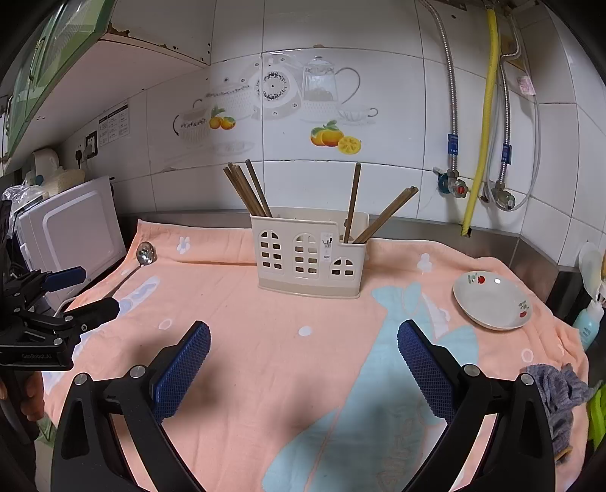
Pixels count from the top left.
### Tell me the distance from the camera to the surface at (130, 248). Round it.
52 centimetres.

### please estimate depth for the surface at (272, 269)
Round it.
41 centimetres.

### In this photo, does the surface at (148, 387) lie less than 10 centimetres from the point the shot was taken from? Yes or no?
Yes.

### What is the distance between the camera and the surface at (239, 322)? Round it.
35 centimetres.

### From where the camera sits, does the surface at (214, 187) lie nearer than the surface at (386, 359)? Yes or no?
No.

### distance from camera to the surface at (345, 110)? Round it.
38 centimetres.

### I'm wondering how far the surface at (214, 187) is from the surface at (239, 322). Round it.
32 centimetres.

